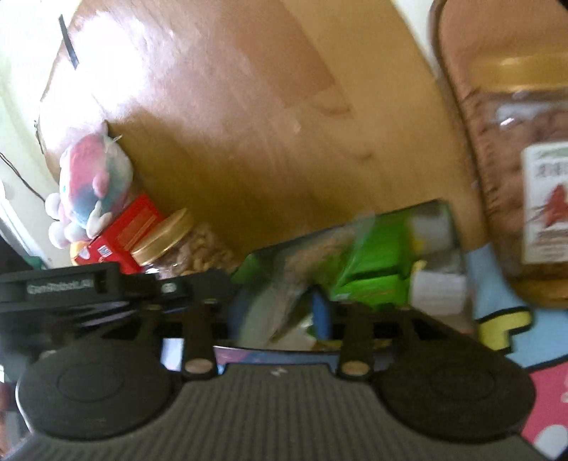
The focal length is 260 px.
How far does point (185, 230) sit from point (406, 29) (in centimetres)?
30.1

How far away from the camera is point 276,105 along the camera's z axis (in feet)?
0.840

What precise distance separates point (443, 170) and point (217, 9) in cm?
28.6

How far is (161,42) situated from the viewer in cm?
23.7

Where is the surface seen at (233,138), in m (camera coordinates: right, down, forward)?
(-0.051, -0.105, 0.301)

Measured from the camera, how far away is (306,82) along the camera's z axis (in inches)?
8.98

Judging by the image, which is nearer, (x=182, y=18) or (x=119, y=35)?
(x=182, y=18)

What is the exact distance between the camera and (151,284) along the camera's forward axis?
117 millimetres

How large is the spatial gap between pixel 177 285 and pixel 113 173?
0.285m

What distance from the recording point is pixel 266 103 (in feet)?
0.845

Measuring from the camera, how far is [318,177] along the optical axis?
29.5 centimetres

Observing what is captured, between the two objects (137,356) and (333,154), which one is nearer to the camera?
(137,356)

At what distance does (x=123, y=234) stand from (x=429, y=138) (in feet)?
1.223

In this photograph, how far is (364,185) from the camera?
280mm

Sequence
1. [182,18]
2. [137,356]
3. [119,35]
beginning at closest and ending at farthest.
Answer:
[137,356]
[182,18]
[119,35]

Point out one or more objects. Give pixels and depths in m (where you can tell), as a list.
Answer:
- tin [451, 231]: 0.148 m
- pale packet [284, 284]

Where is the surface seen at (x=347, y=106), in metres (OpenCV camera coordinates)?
(0.068, -0.117, 0.231)

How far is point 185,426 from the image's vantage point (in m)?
0.036
